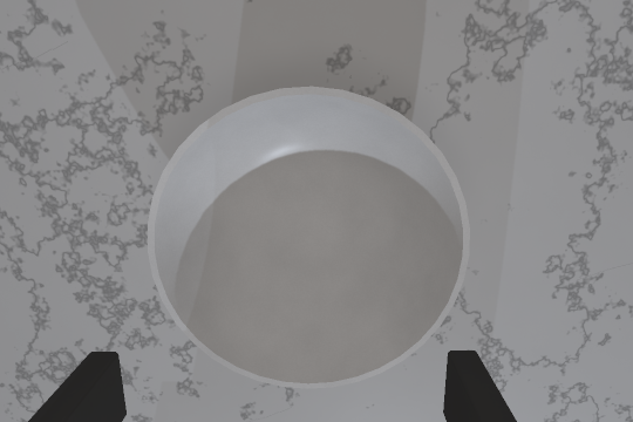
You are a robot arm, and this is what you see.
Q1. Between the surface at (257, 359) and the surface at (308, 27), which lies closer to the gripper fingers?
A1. The surface at (257, 359).

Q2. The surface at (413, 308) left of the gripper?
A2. No.

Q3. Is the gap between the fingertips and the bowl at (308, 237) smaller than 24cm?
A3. Yes.

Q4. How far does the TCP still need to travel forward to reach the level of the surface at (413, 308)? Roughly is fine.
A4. ~11cm.

